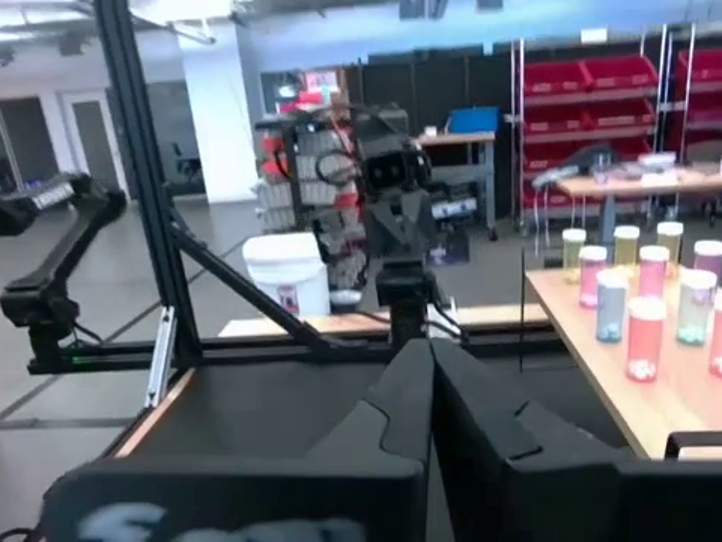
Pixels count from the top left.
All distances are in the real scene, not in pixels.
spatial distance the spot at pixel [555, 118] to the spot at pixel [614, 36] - 98 centimetres
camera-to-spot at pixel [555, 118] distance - 397 centimetres
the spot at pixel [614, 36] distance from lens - 412 centimetres
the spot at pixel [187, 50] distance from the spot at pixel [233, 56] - 44 centimetres
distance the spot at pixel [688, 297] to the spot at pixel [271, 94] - 489 centimetres
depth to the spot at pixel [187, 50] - 473 centimetres
